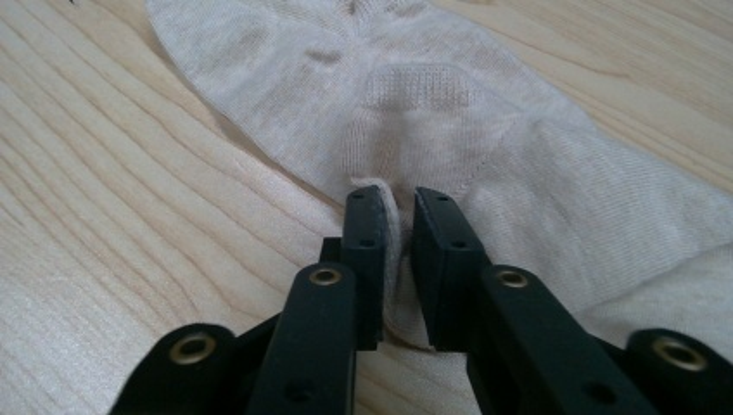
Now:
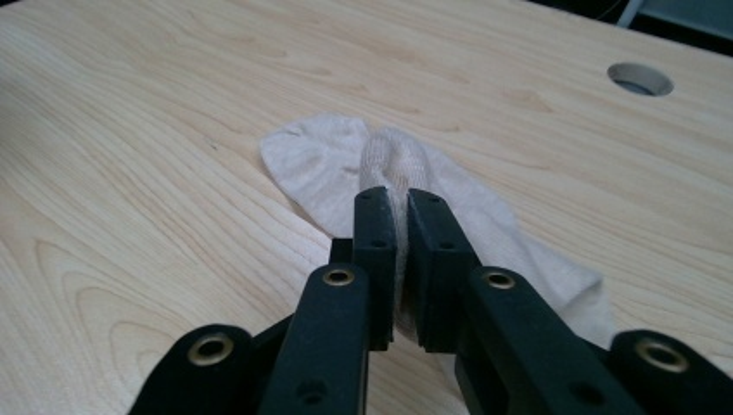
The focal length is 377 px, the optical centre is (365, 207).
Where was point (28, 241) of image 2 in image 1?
out of view
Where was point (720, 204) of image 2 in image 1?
out of view
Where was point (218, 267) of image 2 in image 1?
[65, 230]
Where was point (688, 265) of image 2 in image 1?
out of view
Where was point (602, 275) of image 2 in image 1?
[712, 259]
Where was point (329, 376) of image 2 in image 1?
on the gripper
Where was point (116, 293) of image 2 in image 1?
out of view
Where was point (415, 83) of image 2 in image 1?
out of view
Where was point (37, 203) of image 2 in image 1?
out of view
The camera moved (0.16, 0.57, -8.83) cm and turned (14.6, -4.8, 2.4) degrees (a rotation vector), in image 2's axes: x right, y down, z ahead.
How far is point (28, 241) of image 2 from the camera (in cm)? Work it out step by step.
In image 1: out of view, so can't triangulate
Depth ≈ 20.2 cm
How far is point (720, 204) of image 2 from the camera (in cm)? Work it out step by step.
In image 1: out of view, so can't triangulate
Depth ≈ 22.6 cm
